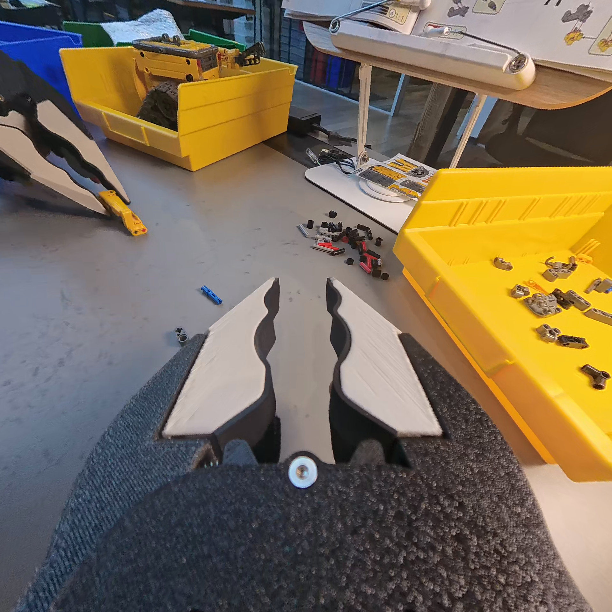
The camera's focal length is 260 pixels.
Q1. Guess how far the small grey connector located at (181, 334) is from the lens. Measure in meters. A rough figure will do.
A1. 0.19 meters.

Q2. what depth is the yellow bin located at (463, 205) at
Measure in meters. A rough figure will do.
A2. 0.23 meters.

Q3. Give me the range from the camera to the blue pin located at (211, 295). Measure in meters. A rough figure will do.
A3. 0.23 meters.

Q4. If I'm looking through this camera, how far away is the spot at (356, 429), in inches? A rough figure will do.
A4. 3 inches.

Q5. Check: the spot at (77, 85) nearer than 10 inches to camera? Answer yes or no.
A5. No.

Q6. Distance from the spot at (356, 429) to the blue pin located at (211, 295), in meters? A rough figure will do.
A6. 0.19 meters.

